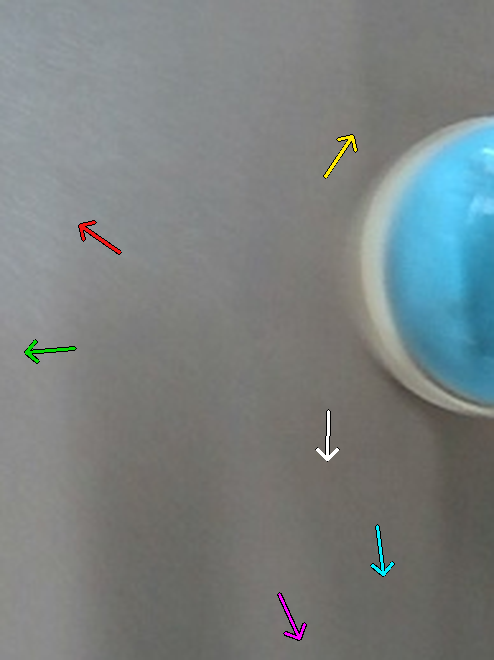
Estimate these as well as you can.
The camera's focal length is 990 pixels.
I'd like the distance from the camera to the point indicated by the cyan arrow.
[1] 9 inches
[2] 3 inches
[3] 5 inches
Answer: 1
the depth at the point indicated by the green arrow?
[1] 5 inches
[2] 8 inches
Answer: 2
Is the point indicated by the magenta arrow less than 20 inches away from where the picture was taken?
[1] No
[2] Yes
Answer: 2
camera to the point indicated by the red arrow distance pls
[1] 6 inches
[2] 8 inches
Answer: 2
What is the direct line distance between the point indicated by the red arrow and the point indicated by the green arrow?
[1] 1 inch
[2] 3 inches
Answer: 1
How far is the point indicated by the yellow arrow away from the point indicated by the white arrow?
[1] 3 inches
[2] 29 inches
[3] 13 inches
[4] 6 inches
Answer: 1
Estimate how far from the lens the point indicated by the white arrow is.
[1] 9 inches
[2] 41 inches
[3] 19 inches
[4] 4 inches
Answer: 1
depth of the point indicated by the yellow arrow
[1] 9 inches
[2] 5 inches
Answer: 1
